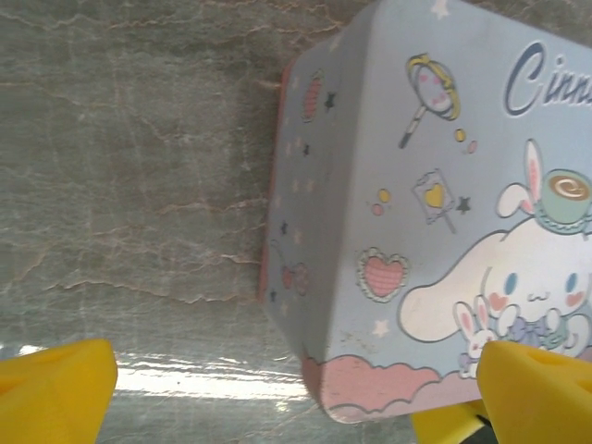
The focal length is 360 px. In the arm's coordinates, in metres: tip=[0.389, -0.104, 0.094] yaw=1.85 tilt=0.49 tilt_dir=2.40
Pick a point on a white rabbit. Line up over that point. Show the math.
White rabbit: pixel (477, 338)
Going straight down, the gripper lands at: (224, 267)
Error right in the image ≈ 0.073 m
Error up in the image ≈ -0.015 m
Image right, in the arm's axes = (cos(yaw), sin(yaw)) = (cos(1.85), sin(1.85)) = (-0.276, 0.961)
Image up, in the arm's axes = (-sin(yaw), cos(yaw)) = (-0.961, -0.276)
Move = error right * image right + error up * image up = 0.073 * (-0.276, 0.961) + (-0.015) * (-0.961, -0.276) = (-0.006, 0.074) m
Target = tip + move = (0.389, -0.104) + (-0.006, 0.074) = (0.383, -0.030) m
Distance to move = sqrt((-0.006)^2 + 0.074^2) = 0.074 m
Lined up before the move (within 0.02 m)? 0.074 >= 0.02, so no
